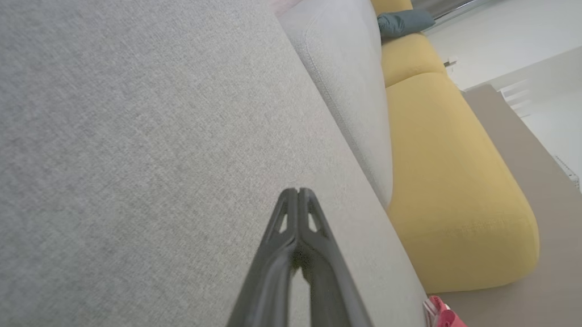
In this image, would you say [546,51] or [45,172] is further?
[546,51]

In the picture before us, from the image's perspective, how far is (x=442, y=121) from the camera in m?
1.099

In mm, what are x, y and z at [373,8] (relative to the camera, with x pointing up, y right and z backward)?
(1378, 734, -2459)

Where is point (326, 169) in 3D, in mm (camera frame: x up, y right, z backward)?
(-7, 43, -332)

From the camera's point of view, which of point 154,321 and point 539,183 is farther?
point 539,183

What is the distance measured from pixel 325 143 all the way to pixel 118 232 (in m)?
0.268

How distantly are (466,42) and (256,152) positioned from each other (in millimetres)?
2772

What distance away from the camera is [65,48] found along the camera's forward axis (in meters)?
0.133

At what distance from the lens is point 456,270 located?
0.779 m

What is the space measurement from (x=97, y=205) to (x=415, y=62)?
6.169 ft

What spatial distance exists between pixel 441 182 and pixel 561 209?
0.469m

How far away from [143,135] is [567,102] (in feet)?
7.518

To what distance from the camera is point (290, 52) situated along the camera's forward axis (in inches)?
14.97

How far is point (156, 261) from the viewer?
0.458ft

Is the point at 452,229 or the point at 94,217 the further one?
the point at 452,229

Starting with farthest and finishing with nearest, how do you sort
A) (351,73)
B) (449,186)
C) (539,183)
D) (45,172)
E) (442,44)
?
(442,44), (539,183), (449,186), (351,73), (45,172)

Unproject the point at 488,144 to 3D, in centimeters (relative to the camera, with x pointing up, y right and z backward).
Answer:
(6.7, 68.4, -93.6)

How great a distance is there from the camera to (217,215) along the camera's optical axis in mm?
176

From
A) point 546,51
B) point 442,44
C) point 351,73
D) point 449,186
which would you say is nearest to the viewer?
point 351,73

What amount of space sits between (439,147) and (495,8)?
257.1 cm

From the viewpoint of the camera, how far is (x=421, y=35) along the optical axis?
84.52 inches

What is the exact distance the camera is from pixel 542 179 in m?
1.010

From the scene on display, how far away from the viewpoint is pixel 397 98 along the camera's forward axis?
1460mm
